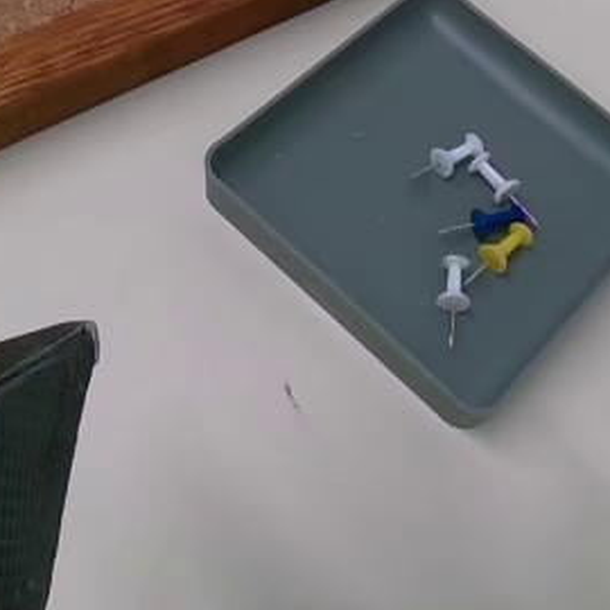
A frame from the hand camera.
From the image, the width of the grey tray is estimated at 0.09 meters.
